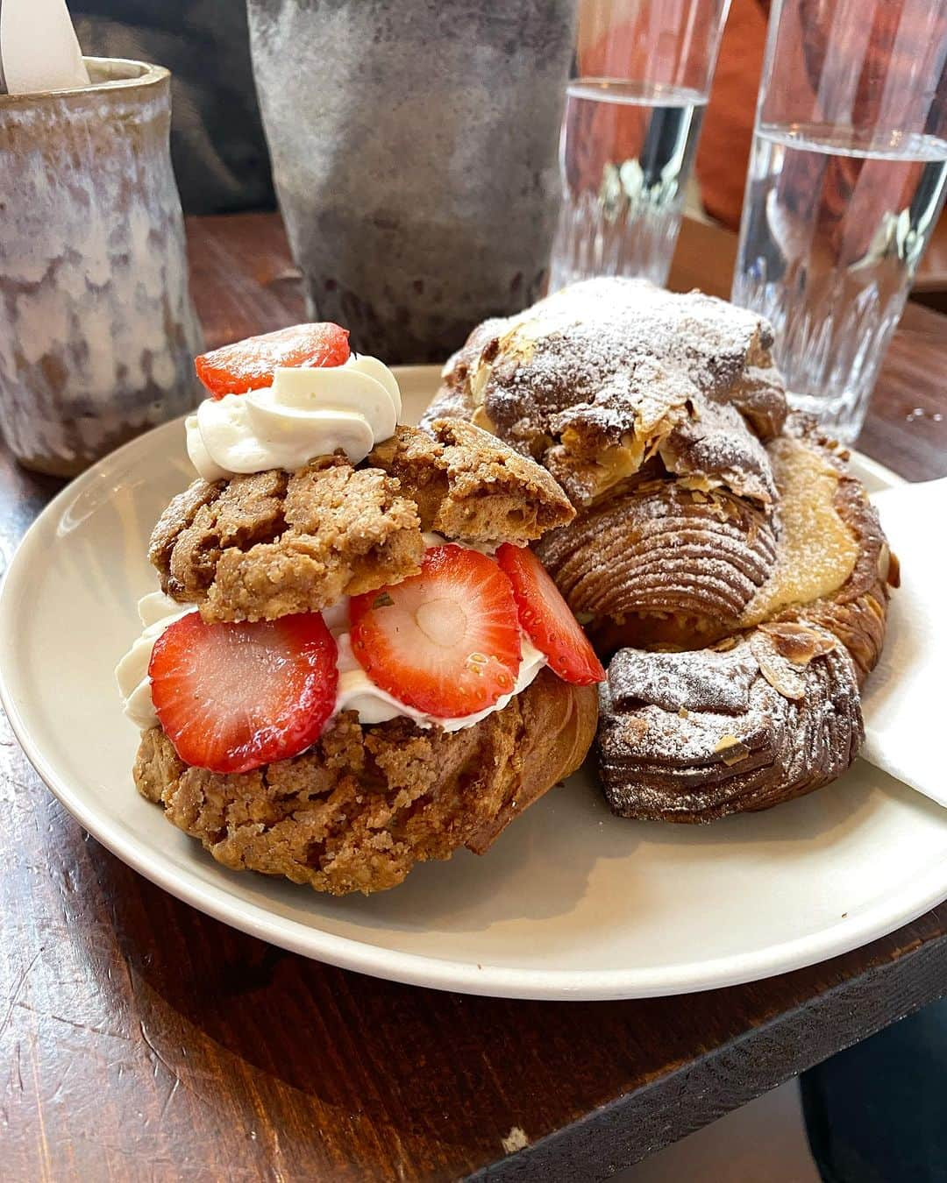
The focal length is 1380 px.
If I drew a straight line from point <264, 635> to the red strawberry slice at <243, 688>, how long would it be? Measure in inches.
0.4 in.
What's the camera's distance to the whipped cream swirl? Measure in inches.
10.4 in.
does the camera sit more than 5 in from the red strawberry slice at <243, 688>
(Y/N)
Y.
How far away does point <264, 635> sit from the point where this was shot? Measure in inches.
9.9 in.
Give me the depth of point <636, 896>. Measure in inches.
10.2 in.
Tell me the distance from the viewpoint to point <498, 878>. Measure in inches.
10.3 in.
